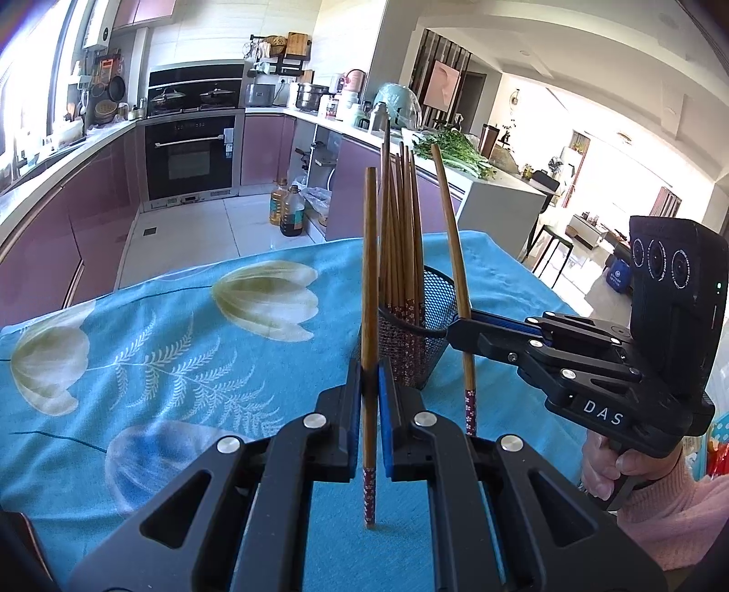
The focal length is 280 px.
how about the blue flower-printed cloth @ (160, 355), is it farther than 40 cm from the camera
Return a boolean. false
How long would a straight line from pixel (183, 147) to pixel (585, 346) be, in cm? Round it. It's about 239 cm.
